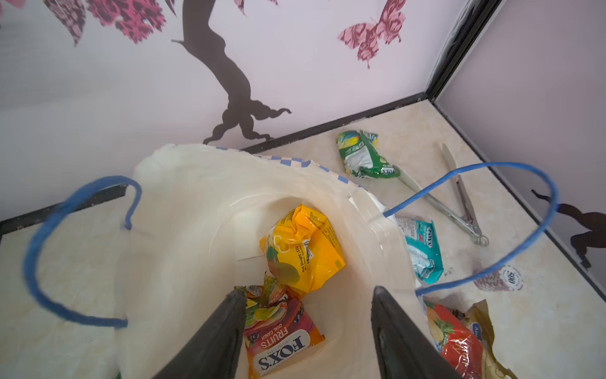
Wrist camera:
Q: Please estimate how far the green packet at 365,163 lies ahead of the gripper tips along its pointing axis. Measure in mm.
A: 398 mm
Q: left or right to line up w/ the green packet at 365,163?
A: right
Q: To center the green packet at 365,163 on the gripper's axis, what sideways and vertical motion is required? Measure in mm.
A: 140 mm to the right, then 101 mm down
